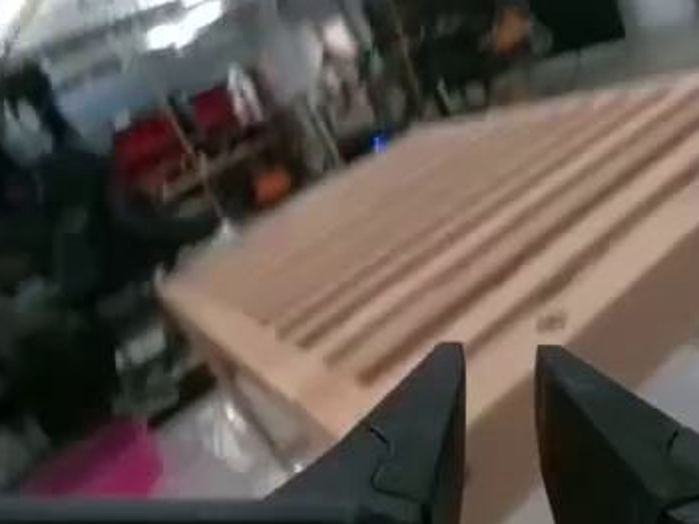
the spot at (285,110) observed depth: 4.661 m
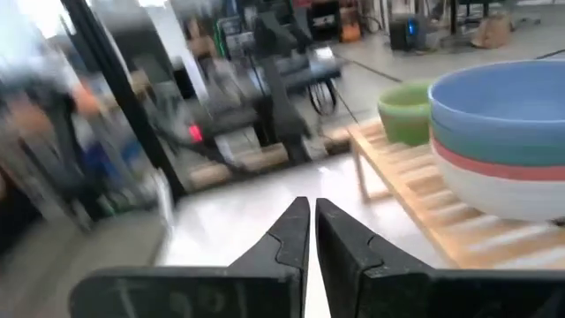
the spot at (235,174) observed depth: 0.985 m
